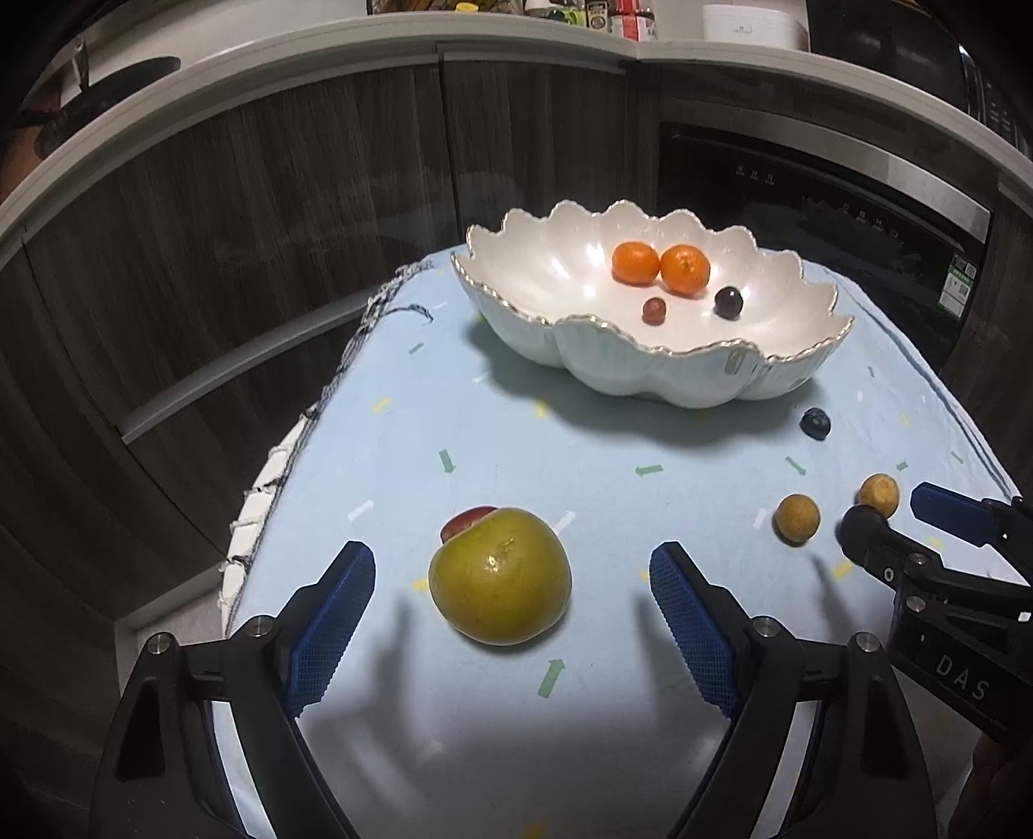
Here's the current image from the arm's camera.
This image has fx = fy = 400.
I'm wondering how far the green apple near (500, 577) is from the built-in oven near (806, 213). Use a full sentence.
Measured point to point, the built-in oven and the green apple are 65.9 centimetres apart.
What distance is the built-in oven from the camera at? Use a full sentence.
The estimated depth of the built-in oven from the camera is 40.2 centimetres.
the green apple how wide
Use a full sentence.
The real width of the green apple is roughly 4.8 centimetres.
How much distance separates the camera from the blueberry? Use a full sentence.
In camera coordinates, the blueberry has a depth of 19.2 centimetres.
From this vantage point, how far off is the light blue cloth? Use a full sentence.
From the lens, the light blue cloth is about 19.7 centimetres away.
